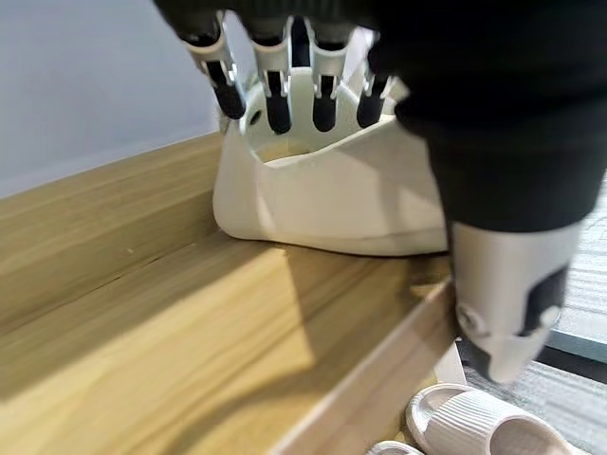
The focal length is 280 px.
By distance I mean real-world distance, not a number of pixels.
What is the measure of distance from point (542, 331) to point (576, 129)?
5.6cm

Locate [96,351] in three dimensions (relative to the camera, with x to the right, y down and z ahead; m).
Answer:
(-0.095, 0.056, 0.125)

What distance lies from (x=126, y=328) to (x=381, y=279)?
0.399 feet

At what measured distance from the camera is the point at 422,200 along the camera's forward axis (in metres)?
0.091

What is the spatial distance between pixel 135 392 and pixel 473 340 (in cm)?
10.2

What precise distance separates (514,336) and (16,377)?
0.591 ft

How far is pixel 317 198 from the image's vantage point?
0.121m

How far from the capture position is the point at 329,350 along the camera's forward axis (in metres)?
0.082

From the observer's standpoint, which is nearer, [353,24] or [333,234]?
[353,24]

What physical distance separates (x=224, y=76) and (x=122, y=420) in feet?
0.428

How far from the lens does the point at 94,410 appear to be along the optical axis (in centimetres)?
8.8

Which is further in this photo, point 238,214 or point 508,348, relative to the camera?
point 238,214

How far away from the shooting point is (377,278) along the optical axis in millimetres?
103

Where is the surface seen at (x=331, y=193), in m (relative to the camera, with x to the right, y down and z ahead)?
(0.009, -0.013, 0.114)

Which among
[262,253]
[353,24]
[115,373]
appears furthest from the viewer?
[262,253]

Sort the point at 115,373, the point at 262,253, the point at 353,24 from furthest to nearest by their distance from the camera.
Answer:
the point at 262,253 > the point at 115,373 > the point at 353,24

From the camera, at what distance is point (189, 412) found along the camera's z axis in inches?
3.10

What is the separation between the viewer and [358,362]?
0.255 ft

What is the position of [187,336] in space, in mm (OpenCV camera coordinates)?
(-49, 44, 113)

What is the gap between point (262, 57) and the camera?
0.125 m

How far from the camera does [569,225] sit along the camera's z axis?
5.8 centimetres

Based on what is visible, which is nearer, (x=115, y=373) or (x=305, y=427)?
(x=305, y=427)
